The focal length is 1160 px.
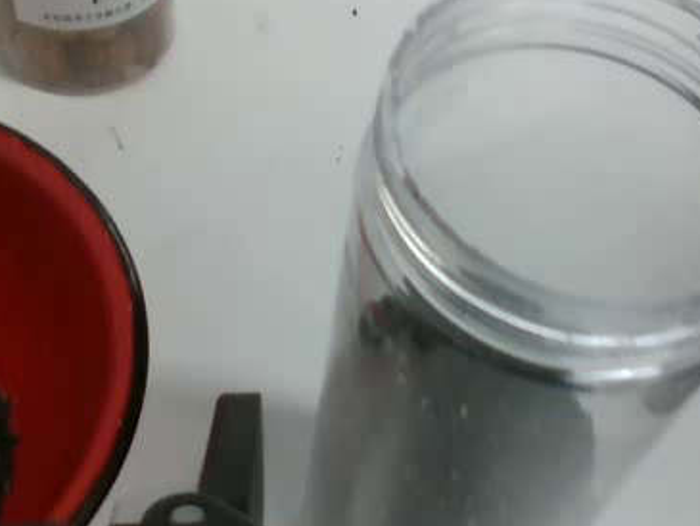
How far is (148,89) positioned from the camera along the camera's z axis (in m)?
0.39

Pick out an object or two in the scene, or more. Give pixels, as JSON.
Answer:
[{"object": "tall clear plastic jar", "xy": [541, 334]}]

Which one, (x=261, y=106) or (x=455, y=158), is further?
(x=261, y=106)

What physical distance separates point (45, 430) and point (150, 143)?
0.11 m

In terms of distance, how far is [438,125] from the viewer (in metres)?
0.17

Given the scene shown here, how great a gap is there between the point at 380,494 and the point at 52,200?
0.12m

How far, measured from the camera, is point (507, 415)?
175 millimetres

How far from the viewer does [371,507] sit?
0.23m

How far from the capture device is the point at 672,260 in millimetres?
155

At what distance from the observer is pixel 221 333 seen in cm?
34.4

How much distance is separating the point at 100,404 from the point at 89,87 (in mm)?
152

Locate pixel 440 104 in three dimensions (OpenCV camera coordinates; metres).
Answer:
(0.013, -0.023, 0.169)

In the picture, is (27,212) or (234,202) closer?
(27,212)

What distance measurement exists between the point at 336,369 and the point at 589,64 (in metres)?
0.07

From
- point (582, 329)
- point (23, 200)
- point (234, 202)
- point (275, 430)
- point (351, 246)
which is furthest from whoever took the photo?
point (234, 202)

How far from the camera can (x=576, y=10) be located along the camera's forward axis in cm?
17.6

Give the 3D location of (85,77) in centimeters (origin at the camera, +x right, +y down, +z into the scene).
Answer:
(-8.6, -6.0, 37.9)

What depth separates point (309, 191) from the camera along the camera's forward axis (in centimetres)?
37.5
